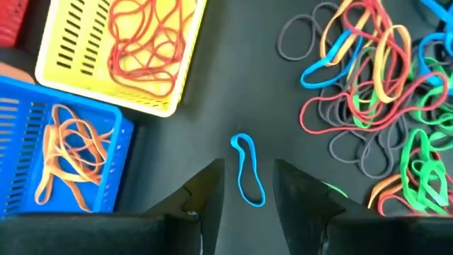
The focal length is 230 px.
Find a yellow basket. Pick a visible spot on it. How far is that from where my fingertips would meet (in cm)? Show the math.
Where the fingertips would meet: at (249, 170), depth ≈ 11.0 cm
Yellow basket: at (93, 52), depth ≈ 22.0 cm
Forward = object depth − fingertip depth = 22.0 − 11.0 = 11.0 cm
Right of the fingertips ≈ -14.1 cm
Down from the fingertips ≈ -9.4 cm
Distance = √(forward² + right² + down²) = √(11.0² + (-14.1)² + (-9.4)²) = 20.2 cm
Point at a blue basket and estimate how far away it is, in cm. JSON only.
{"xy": [20, 134], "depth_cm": 21.1}
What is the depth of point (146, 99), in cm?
20.8
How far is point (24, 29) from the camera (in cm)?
23.4
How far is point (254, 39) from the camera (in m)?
0.229
